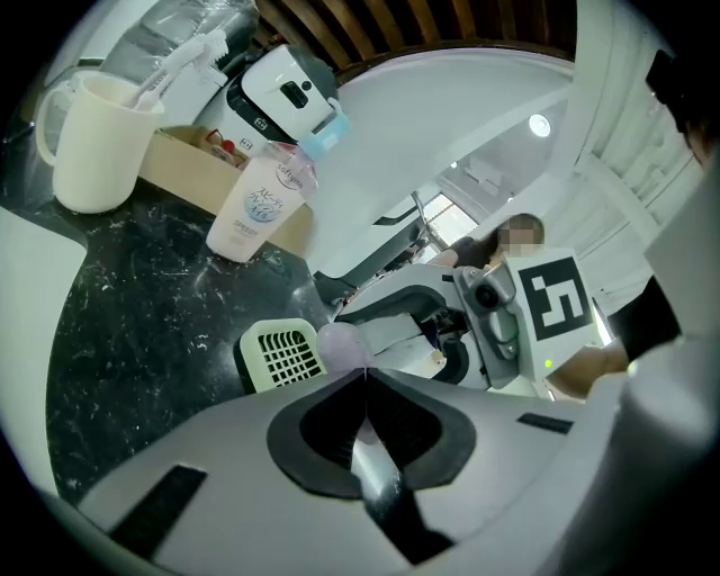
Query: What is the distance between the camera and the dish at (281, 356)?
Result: 150mm.
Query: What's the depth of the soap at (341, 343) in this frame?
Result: It's 110mm away.
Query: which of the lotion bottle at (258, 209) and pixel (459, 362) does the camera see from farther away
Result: The lotion bottle at (258, 209) is the farther one.
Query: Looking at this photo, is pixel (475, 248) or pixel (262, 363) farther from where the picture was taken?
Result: Pixel (475, 248).
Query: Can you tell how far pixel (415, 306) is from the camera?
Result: The depth is 156mm.
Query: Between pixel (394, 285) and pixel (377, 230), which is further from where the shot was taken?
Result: Pixel (377, 230) lies farther out.
